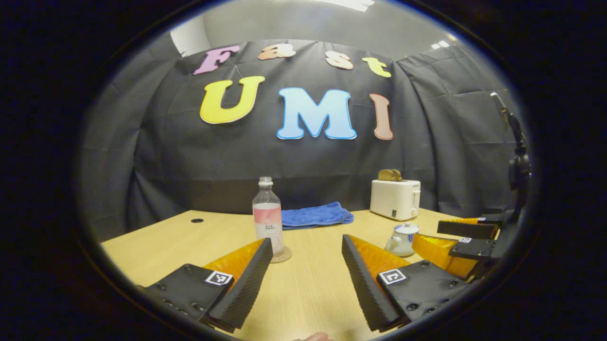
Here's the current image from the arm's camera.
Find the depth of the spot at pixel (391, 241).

I'd estimate 26.3 centimeters.

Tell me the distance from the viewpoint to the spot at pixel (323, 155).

Its depth is about 67.4 centimeters.

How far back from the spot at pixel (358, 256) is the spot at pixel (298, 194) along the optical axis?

Something like 56.2 centimeters.

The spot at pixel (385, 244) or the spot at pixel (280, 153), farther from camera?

It would be the spot at pixel (280, 153).

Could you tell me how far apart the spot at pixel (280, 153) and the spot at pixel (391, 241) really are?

Close to 55.7 centimeters.

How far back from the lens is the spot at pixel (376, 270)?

Roughly 7.3 centimeters from the viewpoint.

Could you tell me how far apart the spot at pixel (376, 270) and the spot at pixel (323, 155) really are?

Just about 62.4 centimeters.

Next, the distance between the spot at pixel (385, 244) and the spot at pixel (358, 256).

It's about 31.7 centimeters.

